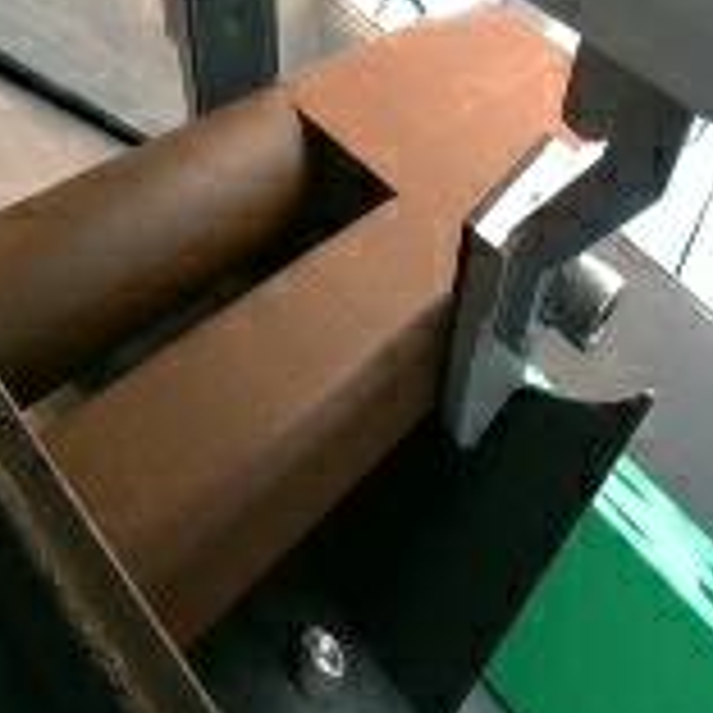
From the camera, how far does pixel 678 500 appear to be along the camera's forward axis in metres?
0.52

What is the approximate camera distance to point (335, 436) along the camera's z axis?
4.30 inches

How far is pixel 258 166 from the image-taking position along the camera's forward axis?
0.460ft

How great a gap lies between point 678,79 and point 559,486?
0.08 meters

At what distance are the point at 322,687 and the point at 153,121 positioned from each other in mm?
339

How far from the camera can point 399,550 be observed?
153 millimetres

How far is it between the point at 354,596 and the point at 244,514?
0.214 ft

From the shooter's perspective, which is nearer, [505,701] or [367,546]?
[367,546]

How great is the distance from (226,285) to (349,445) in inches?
1.85

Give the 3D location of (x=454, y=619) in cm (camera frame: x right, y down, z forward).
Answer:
(2.0, 4.1, 14.8)

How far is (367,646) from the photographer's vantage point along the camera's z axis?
0.508 ft

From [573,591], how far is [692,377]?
1.284ft

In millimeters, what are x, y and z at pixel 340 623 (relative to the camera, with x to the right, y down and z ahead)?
(-4, 44, 155)

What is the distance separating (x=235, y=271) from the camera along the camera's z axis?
0.469ft

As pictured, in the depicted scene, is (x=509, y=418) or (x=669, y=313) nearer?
(x=509, y=418)

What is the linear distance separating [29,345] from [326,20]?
0.60 meters

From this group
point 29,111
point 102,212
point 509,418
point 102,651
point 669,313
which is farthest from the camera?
point 669,313

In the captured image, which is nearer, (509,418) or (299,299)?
(299,299)

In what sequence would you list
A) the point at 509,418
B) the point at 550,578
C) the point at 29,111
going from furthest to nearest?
the point at 29,111
the point at 550,578
the point at 509,418

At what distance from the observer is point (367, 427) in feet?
0.38

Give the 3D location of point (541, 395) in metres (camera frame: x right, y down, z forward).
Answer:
(0.037, 0.006, 0.144)

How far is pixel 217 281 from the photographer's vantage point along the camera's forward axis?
0.14 meters

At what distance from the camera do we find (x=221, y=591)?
10.3cm
